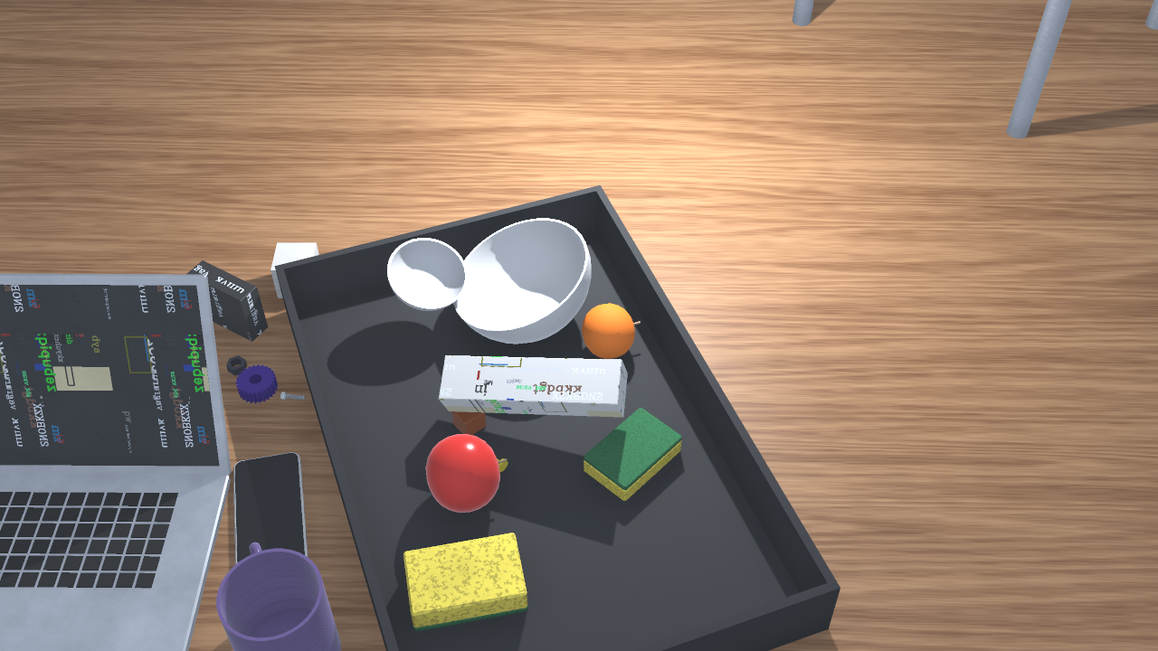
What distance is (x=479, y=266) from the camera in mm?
1439

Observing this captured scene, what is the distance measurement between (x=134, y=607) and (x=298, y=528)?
169 mm

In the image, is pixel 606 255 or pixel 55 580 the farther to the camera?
pixel 606 255

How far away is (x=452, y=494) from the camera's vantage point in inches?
47.24

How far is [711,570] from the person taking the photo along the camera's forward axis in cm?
120.2

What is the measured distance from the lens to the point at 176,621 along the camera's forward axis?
1155mm

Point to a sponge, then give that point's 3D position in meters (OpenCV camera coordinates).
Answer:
(632, 454), at (0.056, 0.134, 1.267)

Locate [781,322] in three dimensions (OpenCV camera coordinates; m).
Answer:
(0.238, -0.004, 1.435)

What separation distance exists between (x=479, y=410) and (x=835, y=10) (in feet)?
3.178

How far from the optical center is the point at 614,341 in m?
1.350

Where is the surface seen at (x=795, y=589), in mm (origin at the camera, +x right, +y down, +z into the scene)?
(211, 258, 1187)

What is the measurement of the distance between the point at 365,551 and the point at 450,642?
11.9cm

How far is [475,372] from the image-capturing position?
1.277m

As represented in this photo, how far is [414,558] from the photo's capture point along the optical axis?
1.175 m

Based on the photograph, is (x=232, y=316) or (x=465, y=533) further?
(x=232, y=316)

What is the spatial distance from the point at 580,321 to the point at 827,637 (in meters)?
0.471

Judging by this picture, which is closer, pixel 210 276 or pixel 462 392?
pixel 462 392

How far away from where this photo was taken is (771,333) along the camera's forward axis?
4.669 ft
